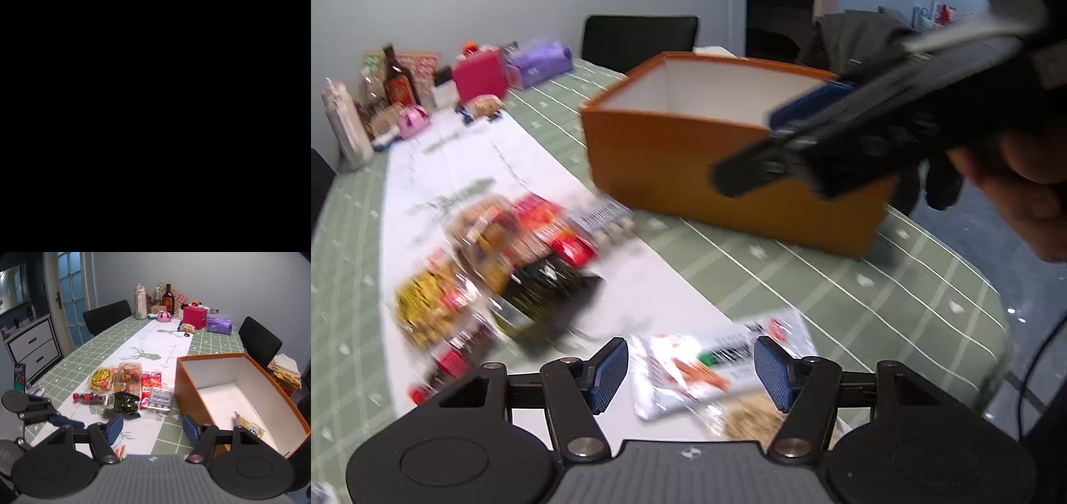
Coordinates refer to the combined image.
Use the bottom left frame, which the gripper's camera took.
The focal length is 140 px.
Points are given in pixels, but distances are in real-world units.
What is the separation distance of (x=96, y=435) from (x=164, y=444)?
23.9 cm

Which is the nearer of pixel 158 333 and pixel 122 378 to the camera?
pixel 122 378

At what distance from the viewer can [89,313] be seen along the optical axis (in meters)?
0.79

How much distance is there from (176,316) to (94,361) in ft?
2.48

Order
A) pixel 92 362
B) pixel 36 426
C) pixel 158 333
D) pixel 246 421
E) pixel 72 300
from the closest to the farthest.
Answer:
pixel 246 421
pixel 36 426
pixel 92 362
pixel 158 333
pixel 72 300

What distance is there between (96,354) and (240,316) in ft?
3.35

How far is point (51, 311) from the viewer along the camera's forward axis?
1.45 meters

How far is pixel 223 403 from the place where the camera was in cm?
36.7

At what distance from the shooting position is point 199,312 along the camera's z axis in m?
0.72

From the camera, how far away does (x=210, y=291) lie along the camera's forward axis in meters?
0.85

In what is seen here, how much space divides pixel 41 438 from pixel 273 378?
48.33 inches

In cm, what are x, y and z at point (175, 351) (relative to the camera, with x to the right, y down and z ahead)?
(9.1, -12.8, 58.4)

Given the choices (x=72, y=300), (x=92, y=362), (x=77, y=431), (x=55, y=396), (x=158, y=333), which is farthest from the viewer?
(x=72, y=300)

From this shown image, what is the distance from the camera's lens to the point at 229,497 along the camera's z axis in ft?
0.10

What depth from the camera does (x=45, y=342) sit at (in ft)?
5.18

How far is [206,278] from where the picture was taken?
0.80 meters

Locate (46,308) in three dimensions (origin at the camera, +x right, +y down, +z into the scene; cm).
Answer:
(-151.2, -105.5, 142.8)

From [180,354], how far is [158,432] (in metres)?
0.35

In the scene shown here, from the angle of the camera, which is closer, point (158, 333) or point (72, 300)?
point (158, 333)

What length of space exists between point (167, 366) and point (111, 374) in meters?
0.19

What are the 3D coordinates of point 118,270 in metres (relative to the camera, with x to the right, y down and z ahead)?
(-0.299, -0.973, 0.947)

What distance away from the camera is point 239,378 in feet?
1.30
